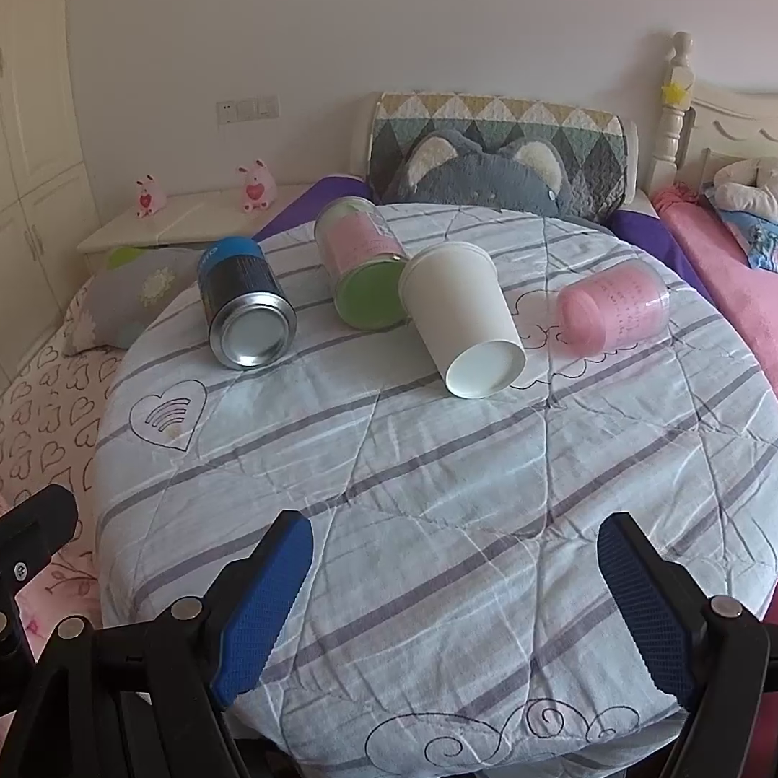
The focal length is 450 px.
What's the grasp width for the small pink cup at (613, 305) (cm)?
The physical width of the small pink cup at (613, 305) comes out to 5.5 centimeters.
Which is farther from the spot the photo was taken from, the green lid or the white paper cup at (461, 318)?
Of the green lid and the white paper cup at (461, 318), the one sitting further away is the green lid.
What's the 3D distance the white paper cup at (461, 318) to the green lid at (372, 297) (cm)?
The distance from the white paper cup at (461, 318) to the green lid is 8.6 centimeters.
